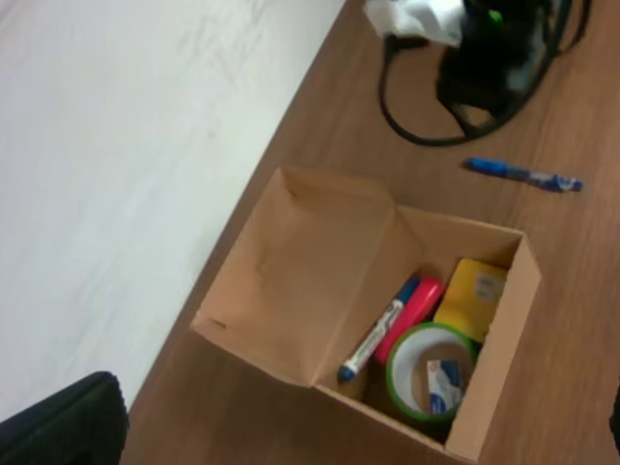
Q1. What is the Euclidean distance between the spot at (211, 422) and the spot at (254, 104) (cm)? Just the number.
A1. 44.4

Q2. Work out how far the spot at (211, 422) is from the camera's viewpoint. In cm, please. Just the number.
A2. 62.0

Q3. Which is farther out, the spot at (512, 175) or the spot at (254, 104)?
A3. spot at (254, 104)

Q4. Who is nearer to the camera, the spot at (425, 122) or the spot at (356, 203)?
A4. spot at (356, 203)

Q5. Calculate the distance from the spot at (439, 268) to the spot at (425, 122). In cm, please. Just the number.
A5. 21.8

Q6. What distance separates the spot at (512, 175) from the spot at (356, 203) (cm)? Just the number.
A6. 18.9

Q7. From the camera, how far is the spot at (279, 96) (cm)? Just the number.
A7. 80.1

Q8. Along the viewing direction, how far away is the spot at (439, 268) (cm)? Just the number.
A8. 54.4

